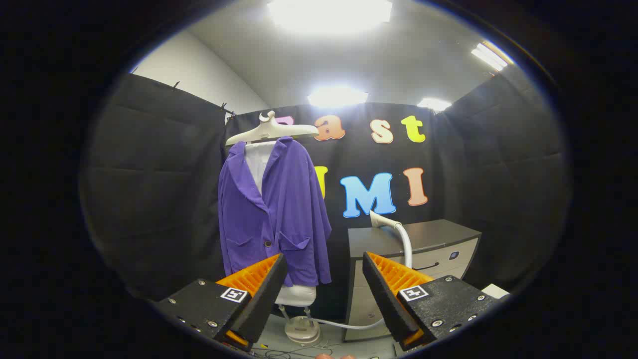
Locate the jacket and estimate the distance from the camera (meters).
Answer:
(273, 210), 0.479 meters

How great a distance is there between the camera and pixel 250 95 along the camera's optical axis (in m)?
2.278

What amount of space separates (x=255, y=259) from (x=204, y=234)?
666mm

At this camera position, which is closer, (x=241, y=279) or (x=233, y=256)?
(x=241, y=279)

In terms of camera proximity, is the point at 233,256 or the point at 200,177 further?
the point at 200,177

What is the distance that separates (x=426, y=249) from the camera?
0.395 metres

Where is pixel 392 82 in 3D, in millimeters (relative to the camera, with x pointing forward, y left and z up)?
(2211, -1253, 2176)

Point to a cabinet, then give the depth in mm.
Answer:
(424, 244), 425 mm

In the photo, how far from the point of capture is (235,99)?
6.019ft

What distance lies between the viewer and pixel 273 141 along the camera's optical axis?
53.4cm

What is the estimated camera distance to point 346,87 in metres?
2.561

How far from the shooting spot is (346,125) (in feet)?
3.562

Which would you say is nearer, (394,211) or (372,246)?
(372,246)

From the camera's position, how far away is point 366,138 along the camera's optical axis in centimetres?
106.9

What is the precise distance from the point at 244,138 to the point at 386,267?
0.646 meters

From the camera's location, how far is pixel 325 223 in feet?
1.722

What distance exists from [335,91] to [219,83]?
218.1 centimetres

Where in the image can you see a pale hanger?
(271,130)

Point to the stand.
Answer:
(302, 326)

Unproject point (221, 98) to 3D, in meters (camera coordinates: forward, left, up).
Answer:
(1.485, 1.324, 1.290)

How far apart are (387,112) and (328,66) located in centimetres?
181.9
